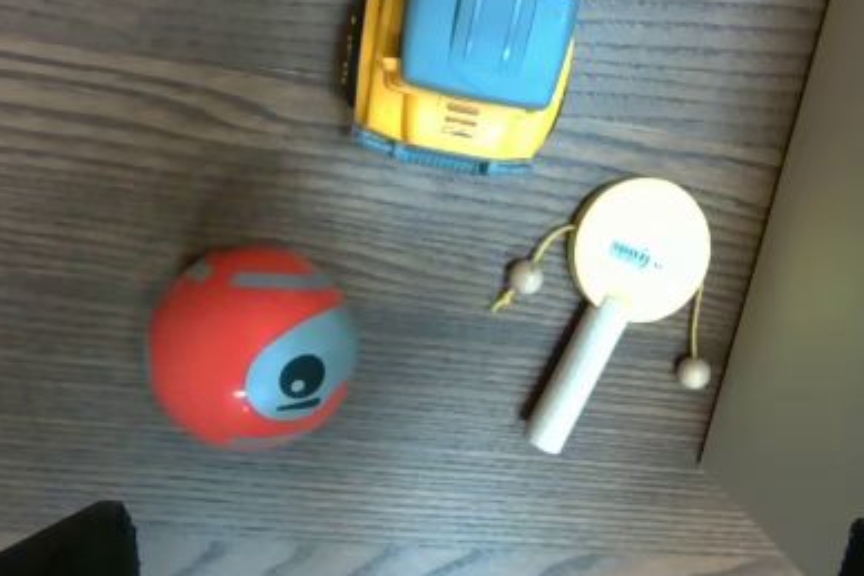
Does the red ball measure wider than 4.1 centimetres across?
yes
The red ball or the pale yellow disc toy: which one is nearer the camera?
the red ball
